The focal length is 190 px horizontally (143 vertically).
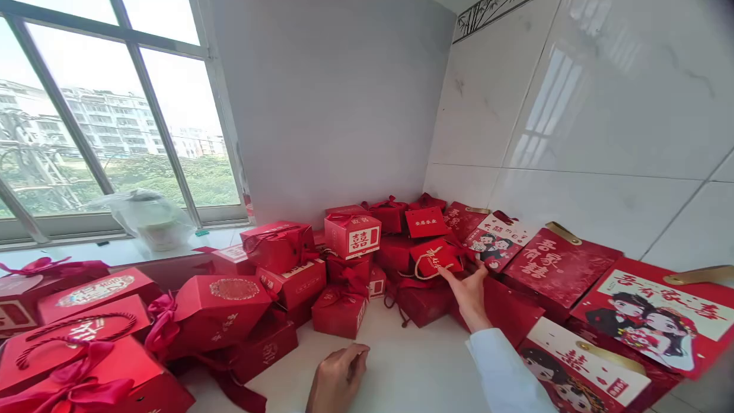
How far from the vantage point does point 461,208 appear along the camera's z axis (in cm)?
51.7

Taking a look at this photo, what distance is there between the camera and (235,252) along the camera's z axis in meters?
0.413

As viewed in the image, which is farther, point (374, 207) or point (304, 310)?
point (374, 207)

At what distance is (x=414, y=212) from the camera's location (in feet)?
1.582

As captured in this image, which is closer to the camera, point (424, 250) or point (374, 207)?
point (424, 250)

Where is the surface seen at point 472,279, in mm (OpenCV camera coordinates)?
(200, 186, 343)

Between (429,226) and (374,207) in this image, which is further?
(374,207)

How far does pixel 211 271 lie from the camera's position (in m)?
0.455

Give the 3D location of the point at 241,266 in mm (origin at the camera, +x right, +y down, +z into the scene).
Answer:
(-241, 153, 379)

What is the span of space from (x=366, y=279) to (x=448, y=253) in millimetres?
192

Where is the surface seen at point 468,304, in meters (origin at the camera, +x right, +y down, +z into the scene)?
(0.173, 0.222, 0.309)

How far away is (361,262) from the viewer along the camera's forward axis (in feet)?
1.287

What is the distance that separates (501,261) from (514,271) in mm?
31

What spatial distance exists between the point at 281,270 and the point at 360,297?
0.173 metres

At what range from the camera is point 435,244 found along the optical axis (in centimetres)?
41.1

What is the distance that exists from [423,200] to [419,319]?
438 mm

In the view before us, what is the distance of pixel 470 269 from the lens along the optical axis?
1.346 ft

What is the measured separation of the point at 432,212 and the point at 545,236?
0.231 meters

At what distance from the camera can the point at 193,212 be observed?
21.85 inches

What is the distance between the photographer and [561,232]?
0.334 m

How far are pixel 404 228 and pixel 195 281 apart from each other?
42.0 cm
